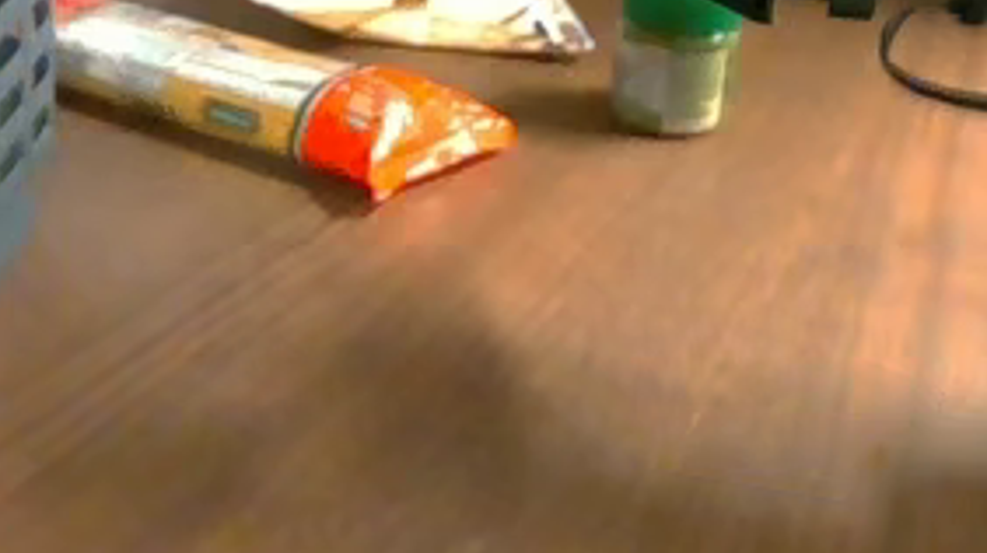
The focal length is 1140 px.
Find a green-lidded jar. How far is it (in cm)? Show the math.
Location: (673, 50)
Endpoints: (616, 46), (734, 61)
Apparent span = sqrt((734 - 616)^2 + (61 - 46)^2) = 119 px
True span: about 6.5 cm
Depth = focal length * true span / apparent span = 1140 * 6.5 / 119 = 62.3 cm
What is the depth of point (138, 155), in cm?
54.3
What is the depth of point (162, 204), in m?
0.51
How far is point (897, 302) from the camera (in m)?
0.51
